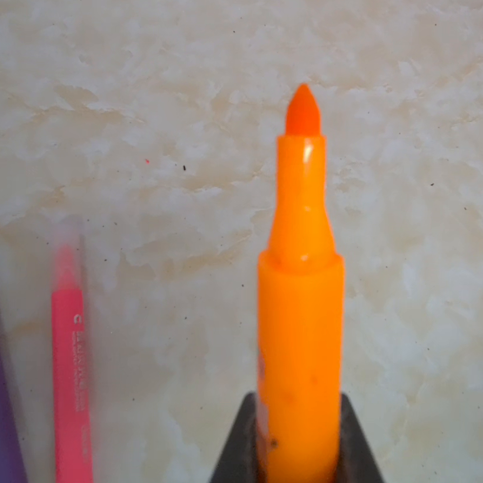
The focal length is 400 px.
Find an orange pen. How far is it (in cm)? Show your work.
Location: (298, 263)
Edge pixels: (258, 314), (342, 314)
Size in pixels = 342 - 258 = 84 px
Physical size ≈ 1.4 cm
Depth = focal length × physical size / size in pixels = 400 × 1.4 / 84 = 6.7 cm
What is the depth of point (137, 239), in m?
0.24
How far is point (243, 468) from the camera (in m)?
0.06
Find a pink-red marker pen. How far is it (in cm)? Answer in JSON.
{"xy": [67, 300], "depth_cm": 21.1}
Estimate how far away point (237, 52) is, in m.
0.32
